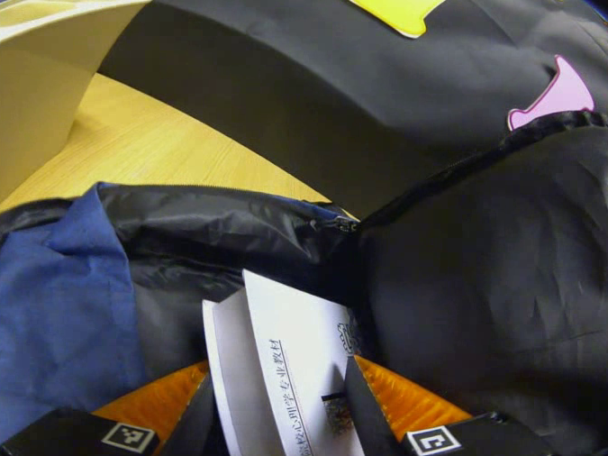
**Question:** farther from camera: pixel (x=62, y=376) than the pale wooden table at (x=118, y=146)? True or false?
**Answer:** False

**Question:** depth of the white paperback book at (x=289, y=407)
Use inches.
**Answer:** 3.7 inches

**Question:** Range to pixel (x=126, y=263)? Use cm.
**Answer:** 13.3 centimeters

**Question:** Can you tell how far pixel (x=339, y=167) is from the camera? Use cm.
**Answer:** 48.8 centimeters

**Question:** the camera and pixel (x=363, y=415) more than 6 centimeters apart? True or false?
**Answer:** True

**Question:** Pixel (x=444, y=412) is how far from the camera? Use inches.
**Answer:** 3.1 inches

